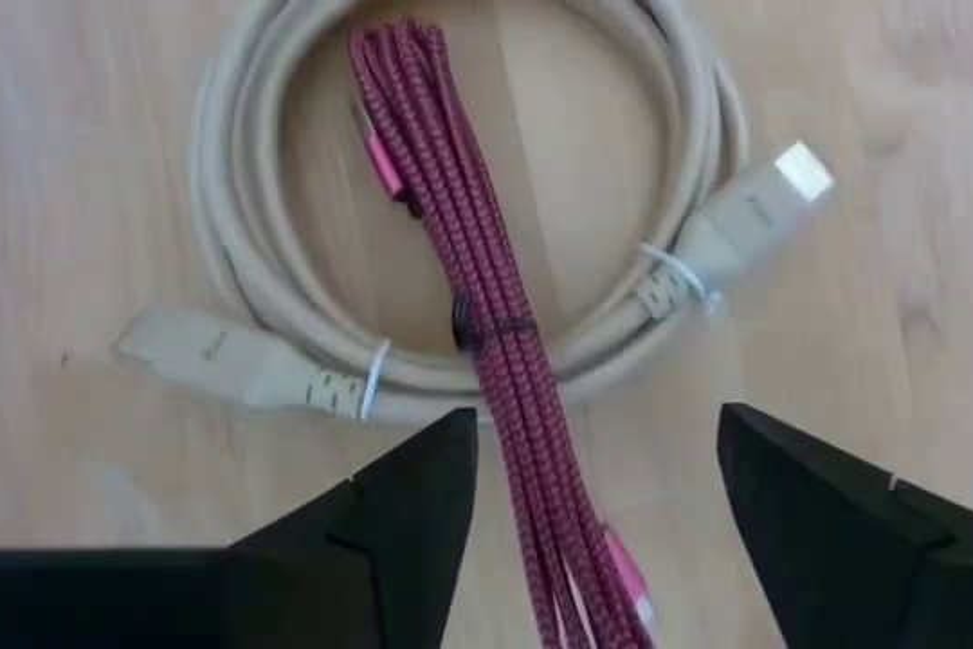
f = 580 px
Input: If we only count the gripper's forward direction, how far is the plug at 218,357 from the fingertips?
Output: About 1.1 inches.
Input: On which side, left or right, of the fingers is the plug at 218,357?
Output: Left, as far as I can tell.
